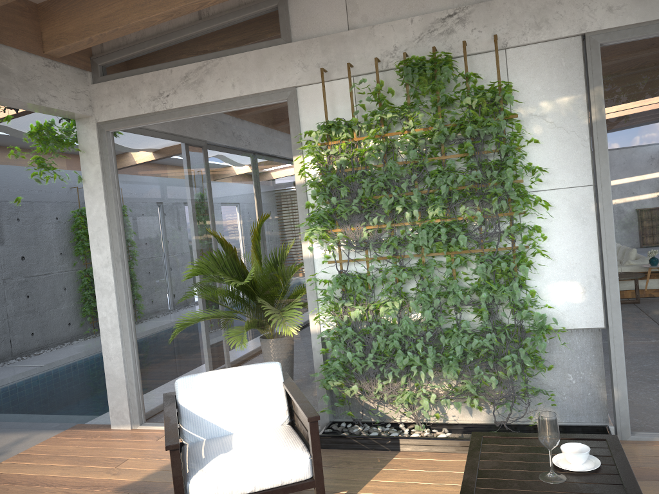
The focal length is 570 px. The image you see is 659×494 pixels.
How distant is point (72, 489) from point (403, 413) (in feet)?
7.59

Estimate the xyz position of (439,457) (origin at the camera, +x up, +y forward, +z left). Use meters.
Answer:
(-1.39, 3.75, -0.73)

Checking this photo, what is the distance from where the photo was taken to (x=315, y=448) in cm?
306

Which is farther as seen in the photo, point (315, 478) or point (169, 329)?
point (169, 329)

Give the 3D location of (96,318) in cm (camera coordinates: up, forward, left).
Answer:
(-131, 1046, 426)

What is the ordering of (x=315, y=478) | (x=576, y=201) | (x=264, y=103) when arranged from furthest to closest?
(x=264, y=103), (x=576, y=201), (x=315, y=478)

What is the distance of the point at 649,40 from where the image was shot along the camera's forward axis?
3.57 meters

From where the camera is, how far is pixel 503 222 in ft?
12.4

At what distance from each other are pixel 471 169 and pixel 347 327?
4.64 feet

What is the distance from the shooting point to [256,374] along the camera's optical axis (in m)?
3.58

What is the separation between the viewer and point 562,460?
8.65 feet

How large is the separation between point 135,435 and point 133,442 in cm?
15

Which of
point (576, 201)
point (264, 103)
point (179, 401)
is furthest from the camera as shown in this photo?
point (264, 103)

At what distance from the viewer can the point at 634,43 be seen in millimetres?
3597

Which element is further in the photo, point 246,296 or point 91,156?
point 91,156

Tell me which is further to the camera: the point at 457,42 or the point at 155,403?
the point at 155,403

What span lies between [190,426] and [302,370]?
4.09ft

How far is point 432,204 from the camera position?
12.7 feet

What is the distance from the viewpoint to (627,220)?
12.1 ft

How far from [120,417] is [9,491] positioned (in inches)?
45.1

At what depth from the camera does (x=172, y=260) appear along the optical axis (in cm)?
476

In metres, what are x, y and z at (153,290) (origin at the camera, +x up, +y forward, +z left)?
(-0.37, 4.84, 1.49)

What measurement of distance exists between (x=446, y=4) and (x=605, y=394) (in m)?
2.86
